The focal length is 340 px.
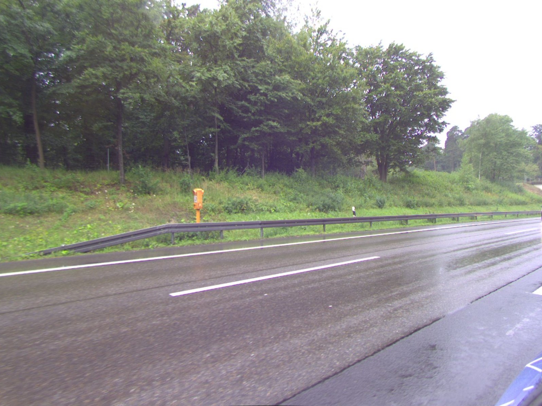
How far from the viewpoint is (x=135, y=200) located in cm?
1499

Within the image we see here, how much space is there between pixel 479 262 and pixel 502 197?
40524mm

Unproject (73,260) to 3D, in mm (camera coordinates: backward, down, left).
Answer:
(-9499, 1576, 5622)

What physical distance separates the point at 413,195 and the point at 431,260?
24676mm

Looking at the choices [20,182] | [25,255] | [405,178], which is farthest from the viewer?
[405,178]

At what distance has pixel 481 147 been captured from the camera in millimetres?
53634

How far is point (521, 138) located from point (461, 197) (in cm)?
3023

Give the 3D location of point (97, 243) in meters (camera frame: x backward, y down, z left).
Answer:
(-10.28, 1.20, 5.32)

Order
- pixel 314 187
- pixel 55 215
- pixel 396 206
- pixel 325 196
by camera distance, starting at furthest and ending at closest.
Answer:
pixel 396 206
pixel 314 187
pixel 325 196
pixel 55 215

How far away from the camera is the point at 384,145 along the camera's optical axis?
33329 mm

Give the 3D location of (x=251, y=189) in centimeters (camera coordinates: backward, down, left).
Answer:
(-2058, -77, 122)

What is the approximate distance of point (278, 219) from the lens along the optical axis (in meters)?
14.8

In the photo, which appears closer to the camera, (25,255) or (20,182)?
(25,255)

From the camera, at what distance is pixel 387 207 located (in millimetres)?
24905

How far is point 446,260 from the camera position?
28.2 feet

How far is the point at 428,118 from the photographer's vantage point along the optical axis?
103 feet

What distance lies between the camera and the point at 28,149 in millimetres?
21445

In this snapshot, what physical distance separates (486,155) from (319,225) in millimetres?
48540

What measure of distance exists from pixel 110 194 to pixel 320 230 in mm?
10027

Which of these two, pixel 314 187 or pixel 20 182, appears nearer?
pixel 20 182

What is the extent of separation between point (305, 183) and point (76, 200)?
15.7 m

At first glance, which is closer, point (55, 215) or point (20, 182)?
point (55, 215)

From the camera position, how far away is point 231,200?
1717cm
